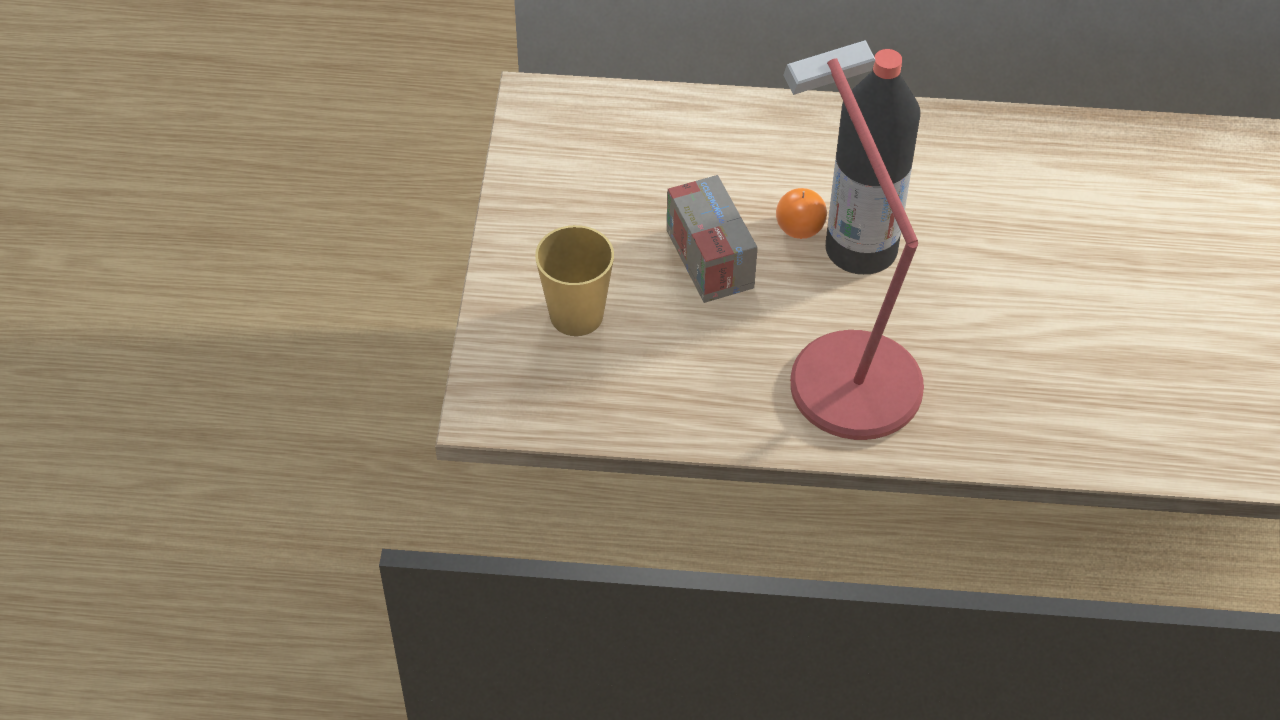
### distance from camera to the surface at <176, 318>? In m, please.
about 3.37 metres

### What's the camera's distance to the box at <711, 238>? In m, please.
about 2.31 metres

### For this image, determine the depth of the cup at <575, 265>. In m, please.
about 2.32 metres

### What is the depth value of the bottle at <856, 186>? In m, please.
about 2.27 metres

